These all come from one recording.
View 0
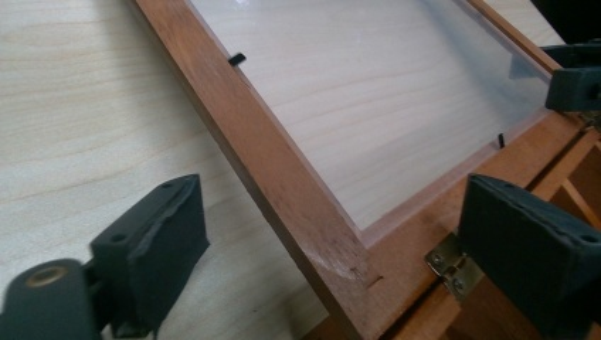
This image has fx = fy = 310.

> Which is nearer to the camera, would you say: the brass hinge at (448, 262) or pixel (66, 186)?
The brass hinge at (448, 262)
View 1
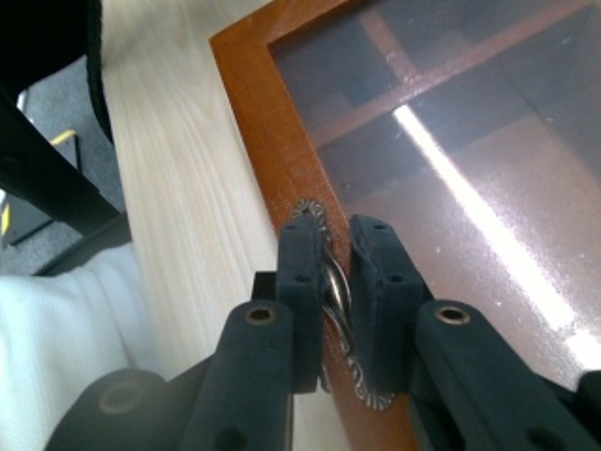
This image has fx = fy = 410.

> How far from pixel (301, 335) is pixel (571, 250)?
12cm
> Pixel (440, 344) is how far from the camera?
7cm
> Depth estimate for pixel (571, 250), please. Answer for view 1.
15cm
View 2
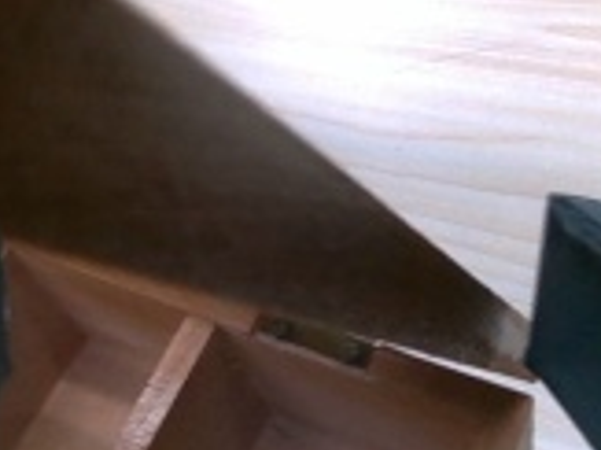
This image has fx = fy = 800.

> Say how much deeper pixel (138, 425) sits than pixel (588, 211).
6cm
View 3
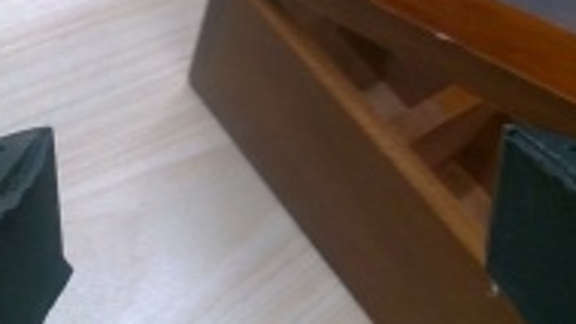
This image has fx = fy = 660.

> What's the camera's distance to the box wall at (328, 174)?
19cm
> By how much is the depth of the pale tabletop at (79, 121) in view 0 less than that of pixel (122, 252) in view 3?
7cm
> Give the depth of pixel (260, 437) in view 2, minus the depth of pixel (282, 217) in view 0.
13cm
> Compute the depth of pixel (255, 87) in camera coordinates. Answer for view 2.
29cm
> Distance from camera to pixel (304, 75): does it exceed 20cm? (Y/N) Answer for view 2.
Y
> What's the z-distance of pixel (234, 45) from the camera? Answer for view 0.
16cm
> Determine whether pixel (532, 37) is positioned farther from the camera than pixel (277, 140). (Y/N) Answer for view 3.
N
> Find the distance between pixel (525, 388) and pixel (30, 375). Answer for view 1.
30cm
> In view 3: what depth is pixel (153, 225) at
19cm
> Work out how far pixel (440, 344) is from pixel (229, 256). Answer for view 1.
16cm
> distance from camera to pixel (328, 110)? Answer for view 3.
18cm
